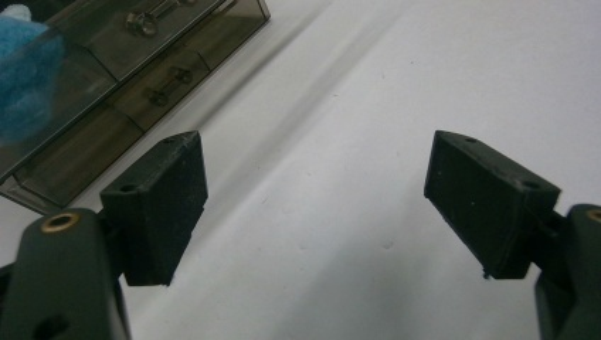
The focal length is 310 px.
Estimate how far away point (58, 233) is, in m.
0.064
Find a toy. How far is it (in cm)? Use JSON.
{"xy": [23, 78], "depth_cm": 12.2}
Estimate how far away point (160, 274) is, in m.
0.076
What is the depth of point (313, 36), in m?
0.239
